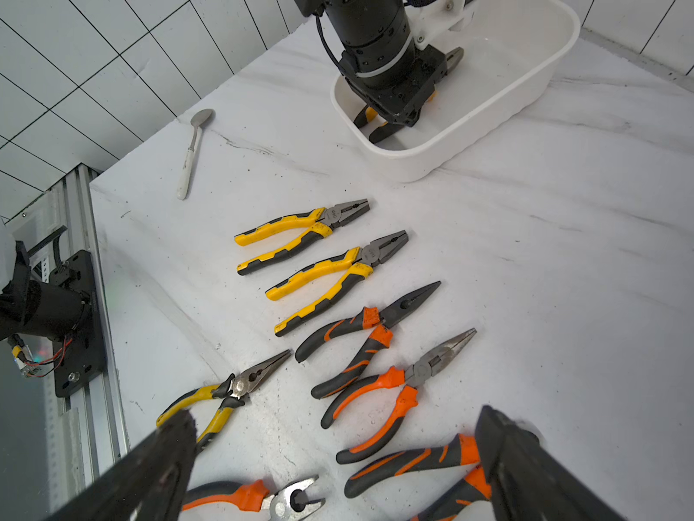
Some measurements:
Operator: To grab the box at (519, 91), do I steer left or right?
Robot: Right
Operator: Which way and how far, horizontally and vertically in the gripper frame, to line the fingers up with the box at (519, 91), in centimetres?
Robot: Right by 18.8cm / up by 10.0cm
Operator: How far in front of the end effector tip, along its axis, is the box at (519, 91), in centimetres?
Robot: 28.5cm
